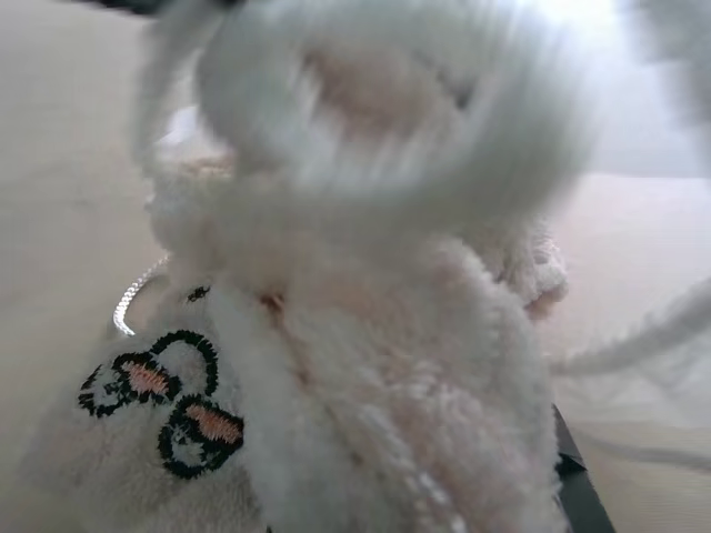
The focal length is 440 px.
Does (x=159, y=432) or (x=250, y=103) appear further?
(x=159, y=432)

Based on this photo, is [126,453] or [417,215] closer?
[417,215]

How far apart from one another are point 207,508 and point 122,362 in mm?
36

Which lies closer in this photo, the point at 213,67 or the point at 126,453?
the point at 213,67

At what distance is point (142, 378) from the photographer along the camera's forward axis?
0.092 metres

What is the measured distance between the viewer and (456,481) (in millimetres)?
46

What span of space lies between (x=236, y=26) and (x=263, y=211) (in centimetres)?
2.4

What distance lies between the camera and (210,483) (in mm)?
78

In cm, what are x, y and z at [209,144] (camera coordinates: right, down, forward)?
(-2.1, -1.8, 6.5)

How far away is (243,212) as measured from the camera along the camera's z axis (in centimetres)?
6.3

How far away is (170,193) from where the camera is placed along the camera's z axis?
6.7 cm

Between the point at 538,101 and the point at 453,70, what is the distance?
0.011 metres

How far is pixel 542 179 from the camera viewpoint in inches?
2.10

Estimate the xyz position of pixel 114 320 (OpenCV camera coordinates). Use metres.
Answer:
(-0.080, 0.019, 0.149)

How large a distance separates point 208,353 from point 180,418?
0.013 metres

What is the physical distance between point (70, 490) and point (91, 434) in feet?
0.033

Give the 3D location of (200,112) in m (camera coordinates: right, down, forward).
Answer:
(-0.023, -0.023, 0.066)

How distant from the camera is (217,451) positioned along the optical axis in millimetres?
82

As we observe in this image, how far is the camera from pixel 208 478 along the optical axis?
7.9 cm

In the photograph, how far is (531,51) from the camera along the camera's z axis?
5.4 cm

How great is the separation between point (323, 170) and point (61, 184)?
0.201 m
